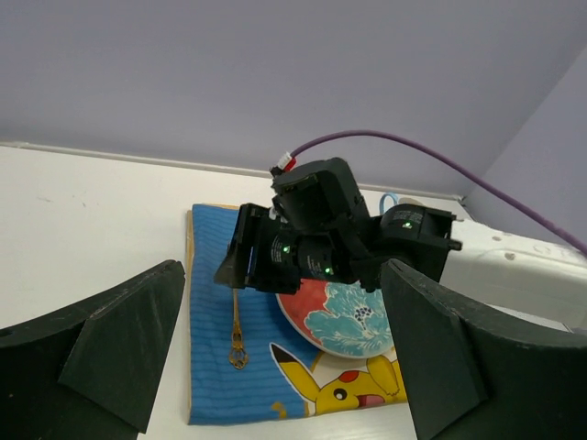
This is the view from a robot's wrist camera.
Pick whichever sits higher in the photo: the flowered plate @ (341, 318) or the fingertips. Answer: The fingertips.
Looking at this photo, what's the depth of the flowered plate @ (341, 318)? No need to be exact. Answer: 22 inches.
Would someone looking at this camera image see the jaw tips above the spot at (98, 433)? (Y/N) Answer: Y.
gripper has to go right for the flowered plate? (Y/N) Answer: Y.
